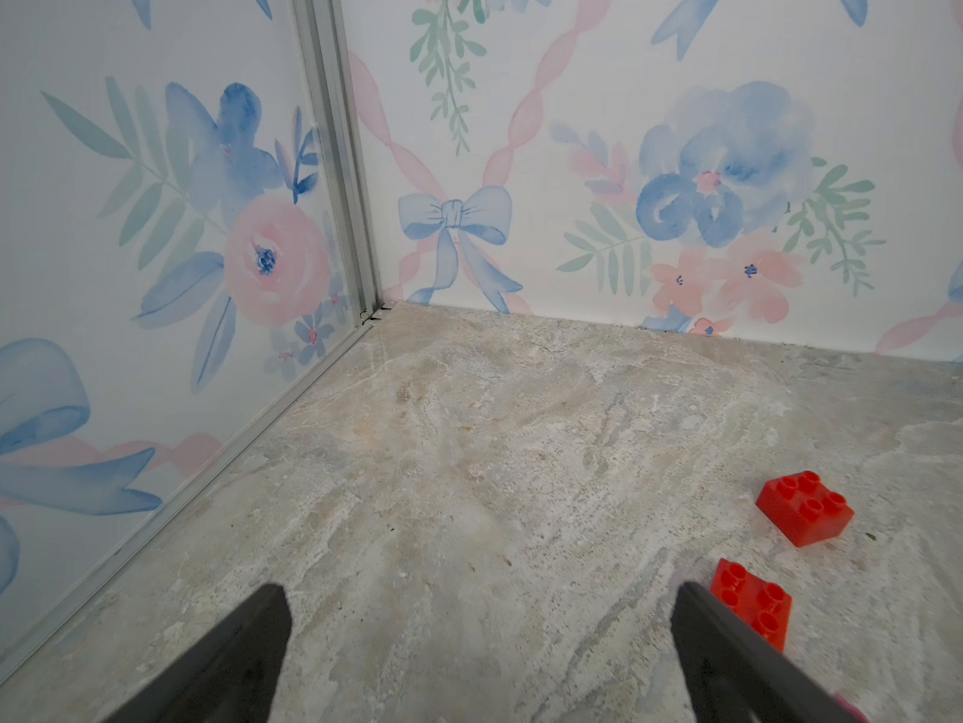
The small square red plastic brick at (809, 510) has a depth from the camera of 8.9 in.
The left-right offset of the small square red plastic brick at (809, 510) with respect to the end effector is 7.2 in to the right.
